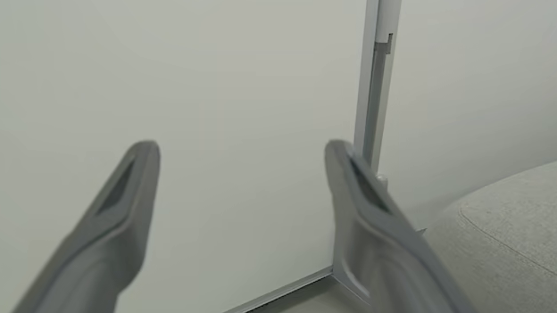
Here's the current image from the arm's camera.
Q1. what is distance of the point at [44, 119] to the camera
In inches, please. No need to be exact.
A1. Roughly 18in.

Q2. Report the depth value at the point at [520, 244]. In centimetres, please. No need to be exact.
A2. Estimated at 47cm.

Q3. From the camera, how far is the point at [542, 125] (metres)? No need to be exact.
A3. The point at [542, 125] sits about 1.08m away.

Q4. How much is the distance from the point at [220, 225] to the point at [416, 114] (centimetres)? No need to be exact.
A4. About 42cm apart.

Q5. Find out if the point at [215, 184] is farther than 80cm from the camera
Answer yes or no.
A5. No.

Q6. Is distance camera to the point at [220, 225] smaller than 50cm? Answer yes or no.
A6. No.

